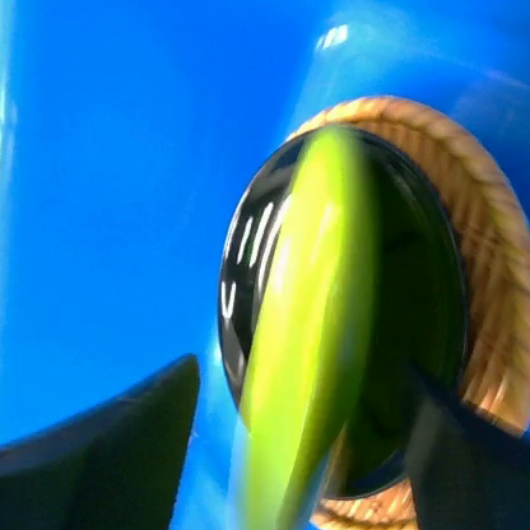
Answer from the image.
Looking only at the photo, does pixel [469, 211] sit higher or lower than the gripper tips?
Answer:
higher
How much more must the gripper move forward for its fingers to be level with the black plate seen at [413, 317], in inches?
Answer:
0.3 in
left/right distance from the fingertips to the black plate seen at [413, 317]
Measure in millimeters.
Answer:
right by 34 mm
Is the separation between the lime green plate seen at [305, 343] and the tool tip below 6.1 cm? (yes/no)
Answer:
yes
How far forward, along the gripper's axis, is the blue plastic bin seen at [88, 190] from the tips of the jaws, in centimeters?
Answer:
11.5 cm
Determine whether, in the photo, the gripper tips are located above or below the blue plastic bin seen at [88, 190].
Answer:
below
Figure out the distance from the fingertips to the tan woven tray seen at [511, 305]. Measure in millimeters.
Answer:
65 mm
